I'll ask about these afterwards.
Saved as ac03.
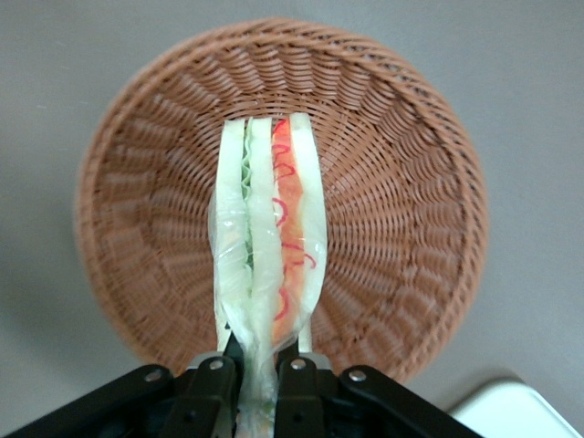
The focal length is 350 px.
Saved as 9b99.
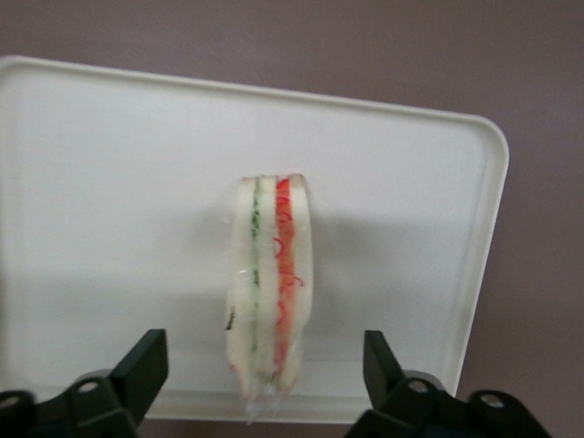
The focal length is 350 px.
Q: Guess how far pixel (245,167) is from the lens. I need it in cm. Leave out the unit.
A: 26.3
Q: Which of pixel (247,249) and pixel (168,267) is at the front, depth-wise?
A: pixel (247,249)
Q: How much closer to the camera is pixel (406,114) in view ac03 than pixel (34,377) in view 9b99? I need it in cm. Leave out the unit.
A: 4.7
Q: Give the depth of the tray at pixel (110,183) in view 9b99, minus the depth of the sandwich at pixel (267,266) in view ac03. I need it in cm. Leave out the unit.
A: 10.6
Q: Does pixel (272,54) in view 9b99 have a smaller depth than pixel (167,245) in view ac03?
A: Yes.
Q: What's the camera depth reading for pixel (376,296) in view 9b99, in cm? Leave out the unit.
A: 29.4
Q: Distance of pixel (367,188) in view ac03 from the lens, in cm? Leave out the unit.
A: 28.1
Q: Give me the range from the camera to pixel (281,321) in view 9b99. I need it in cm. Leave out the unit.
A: 20.9
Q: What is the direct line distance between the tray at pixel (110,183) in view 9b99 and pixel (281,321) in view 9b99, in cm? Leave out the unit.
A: 16.1
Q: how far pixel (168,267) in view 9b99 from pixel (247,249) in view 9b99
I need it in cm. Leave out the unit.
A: 9.3
